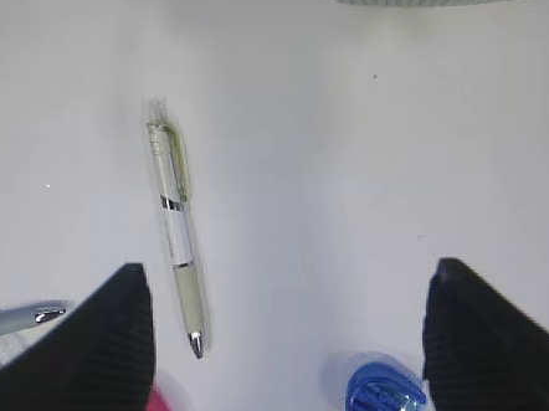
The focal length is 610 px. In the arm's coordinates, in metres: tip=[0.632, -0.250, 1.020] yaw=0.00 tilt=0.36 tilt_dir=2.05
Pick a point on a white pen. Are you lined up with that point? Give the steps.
White pen: pixel (165, 143)
Going straight down, the gripper lands at: (346, 151)
Offset right in the image ≈ -0.104 m
Offset up in the image ≈ 0.004 m
Image right, in the arm's axes = (cos(yaw), sin(yaw)) = (cos(0.00), sin(0.00)) = (1.000, 0.000)
Image up, in the arm's axes = (-sin(yaw), cos(yaw)) = (0.000, 1.000)
Move = offset right · image right + offset up · image up = -0.104 · (1.000, 0.000) + 0.004 · (0.000, 1.000) = (-0.104, 0.004) m
Target = tip + move = (0.632, -0.250) + (-0.104, 0.004) = (0.528, -0.246) m
Length of the move = √((-0.104)² + 0.004²) = 0.104 m
Lined up (within 0.02 m)? 0.104 ≥ 0.02, so no
